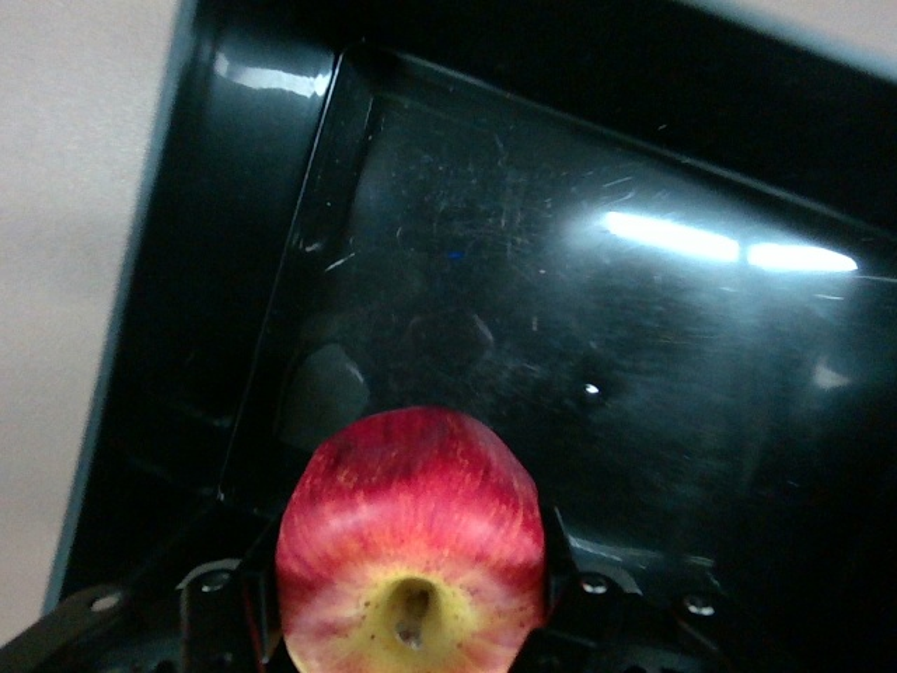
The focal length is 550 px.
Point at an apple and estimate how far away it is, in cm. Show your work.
Location: (409, 540)
Endpoints: (278, 540), (544, 540)
Apparent size = 544 − 278 = 266 px
Real size ≈ 6.0 cm
Depth = focal length × real size ÷ apparent size = 550 × 6.0 ÷ 266 = 12.4 cm
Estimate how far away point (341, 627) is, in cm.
11.6
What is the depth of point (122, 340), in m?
0.15
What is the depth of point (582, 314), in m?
0.24
